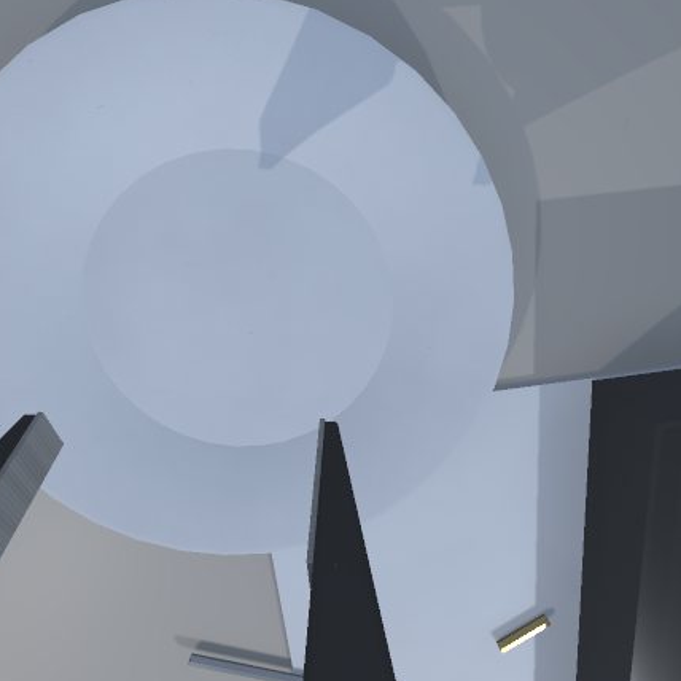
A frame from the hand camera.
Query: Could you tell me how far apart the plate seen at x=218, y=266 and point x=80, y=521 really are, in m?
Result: Roughly 0.141 m
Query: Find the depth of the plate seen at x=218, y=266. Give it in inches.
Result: Roughly 7.7 in
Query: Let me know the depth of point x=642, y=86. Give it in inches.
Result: Roughly 7.5 in
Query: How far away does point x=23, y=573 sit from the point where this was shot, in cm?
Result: Roughly 24.0 cm
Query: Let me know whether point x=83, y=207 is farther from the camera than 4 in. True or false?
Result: True
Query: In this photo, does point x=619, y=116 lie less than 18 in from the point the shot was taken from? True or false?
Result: True
